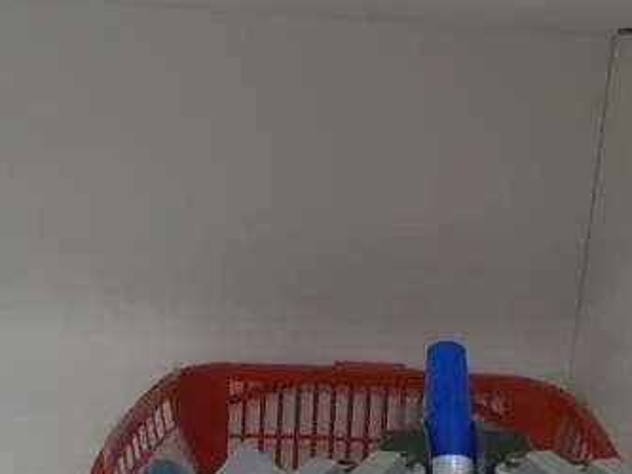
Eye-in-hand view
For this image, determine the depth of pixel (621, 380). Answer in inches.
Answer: It's about 14.4 inches away.
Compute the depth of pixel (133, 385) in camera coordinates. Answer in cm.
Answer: The depth is 49.5 centimetres.
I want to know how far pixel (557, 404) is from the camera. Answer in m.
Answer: Estimated at 0.433 metres.
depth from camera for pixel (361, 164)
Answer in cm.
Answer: 44.9 centimetres, roughly.
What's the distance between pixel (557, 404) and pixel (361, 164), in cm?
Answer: Looks like 18.8 centimetres.
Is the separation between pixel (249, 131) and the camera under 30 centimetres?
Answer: no
